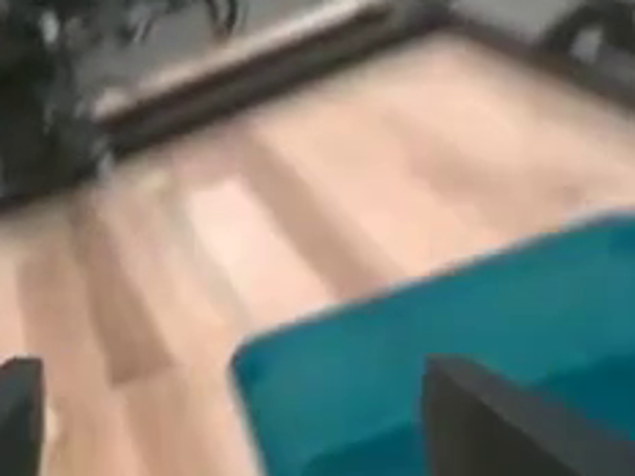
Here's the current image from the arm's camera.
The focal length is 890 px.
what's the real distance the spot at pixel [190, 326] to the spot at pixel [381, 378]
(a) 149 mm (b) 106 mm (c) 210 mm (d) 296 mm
a

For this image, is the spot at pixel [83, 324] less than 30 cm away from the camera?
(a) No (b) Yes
a

